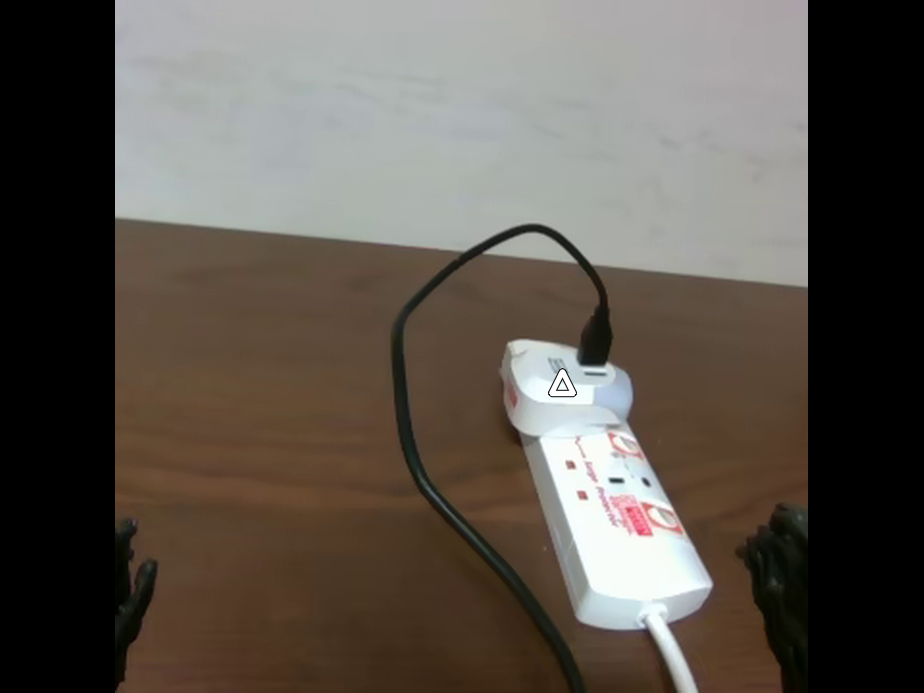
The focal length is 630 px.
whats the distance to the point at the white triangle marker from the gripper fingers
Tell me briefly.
9.9 inches in a straight line.
